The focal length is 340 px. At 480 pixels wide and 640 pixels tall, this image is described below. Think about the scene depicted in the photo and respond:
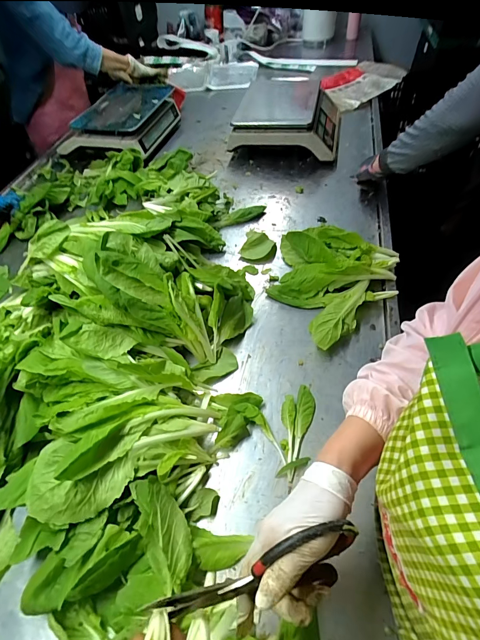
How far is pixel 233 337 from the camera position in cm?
61.9

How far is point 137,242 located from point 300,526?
51.2 cm

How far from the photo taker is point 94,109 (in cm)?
109.9

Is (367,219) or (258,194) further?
(258,194)

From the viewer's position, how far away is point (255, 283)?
28.04 inches

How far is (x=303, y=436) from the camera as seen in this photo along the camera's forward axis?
0.51 m

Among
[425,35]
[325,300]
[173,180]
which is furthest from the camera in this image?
[425,35]

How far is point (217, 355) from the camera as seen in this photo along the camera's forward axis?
0.61m

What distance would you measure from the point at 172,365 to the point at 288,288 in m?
0.27

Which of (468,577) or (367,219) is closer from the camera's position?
(468,577)

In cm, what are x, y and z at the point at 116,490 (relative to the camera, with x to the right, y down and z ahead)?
(-15.4, 21.4, 42.0)

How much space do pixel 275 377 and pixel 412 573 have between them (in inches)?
13.90

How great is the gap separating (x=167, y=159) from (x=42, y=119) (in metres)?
0.73

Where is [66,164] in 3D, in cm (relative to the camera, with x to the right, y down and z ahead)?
(-57.8, -51.8, 111.6)

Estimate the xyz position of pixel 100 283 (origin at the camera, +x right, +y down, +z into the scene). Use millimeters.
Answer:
(-216, -57, 518)

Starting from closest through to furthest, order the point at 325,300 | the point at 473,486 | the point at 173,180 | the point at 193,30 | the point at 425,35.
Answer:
1. the point at 473,486
2. the point at 325,300
3. the point at 173,180
4. the point at 425,35
5. the point at 193,30

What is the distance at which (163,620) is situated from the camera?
267 mm

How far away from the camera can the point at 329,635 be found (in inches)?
14.74

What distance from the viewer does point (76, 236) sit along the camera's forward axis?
0.61m

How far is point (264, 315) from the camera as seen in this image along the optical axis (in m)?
0.66

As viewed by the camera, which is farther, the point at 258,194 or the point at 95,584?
the point at 258,194

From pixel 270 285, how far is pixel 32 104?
121.1cm

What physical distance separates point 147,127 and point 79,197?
1.070ft
